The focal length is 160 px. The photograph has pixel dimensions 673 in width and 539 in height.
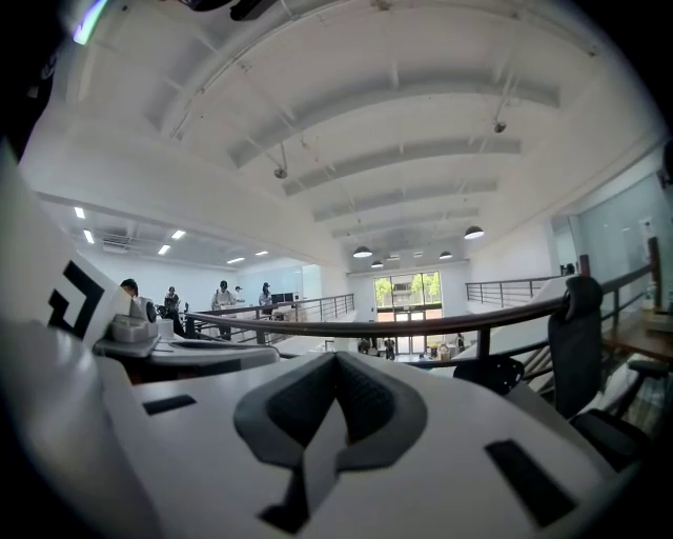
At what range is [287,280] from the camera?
5760mm

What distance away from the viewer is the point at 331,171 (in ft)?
10.513

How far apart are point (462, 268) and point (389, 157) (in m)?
5.590

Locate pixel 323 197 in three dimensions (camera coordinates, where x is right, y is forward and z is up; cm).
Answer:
(-39.9, 419.7, 212.2)

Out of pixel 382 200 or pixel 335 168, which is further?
pixel 382 200

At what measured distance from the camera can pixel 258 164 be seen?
2594 millimetres

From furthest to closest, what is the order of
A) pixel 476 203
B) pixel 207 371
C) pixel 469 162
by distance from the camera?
pixel 476 203, pixel 469 162, pixel 207 371

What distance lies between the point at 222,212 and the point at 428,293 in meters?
7.262

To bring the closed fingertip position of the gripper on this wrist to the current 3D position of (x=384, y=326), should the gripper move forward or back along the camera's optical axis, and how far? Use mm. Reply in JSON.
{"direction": "forward", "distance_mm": 657}

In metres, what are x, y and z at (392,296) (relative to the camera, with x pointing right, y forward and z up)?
(2.417, 6.728, -1.017)

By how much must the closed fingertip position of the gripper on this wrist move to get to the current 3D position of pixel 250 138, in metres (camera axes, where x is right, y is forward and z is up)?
(-1.075, 1.380, 1.734)

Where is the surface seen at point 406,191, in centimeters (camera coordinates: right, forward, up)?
(196.3, 404.2, 234.3)

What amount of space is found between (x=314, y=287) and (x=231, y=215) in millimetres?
3766

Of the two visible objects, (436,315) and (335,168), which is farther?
(436,315)

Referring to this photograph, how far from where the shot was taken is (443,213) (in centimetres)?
467.8

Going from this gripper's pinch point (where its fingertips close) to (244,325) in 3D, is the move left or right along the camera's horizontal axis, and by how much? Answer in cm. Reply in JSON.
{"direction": "left", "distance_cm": 73.4}

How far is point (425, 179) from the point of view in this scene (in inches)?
137.28

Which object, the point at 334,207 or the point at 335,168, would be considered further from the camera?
the point at 334,207

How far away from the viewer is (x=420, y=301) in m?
6.364

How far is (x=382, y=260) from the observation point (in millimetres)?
6775

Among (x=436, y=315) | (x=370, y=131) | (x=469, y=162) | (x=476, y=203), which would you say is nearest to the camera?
(x=370, y=131)

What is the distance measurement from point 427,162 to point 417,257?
4131 millimetres

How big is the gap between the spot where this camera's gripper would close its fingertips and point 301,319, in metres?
4.596

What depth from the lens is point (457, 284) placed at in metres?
5.773

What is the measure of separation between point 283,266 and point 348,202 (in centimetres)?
336.9

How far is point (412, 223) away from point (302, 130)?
14.967ft

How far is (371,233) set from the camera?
5.961 m
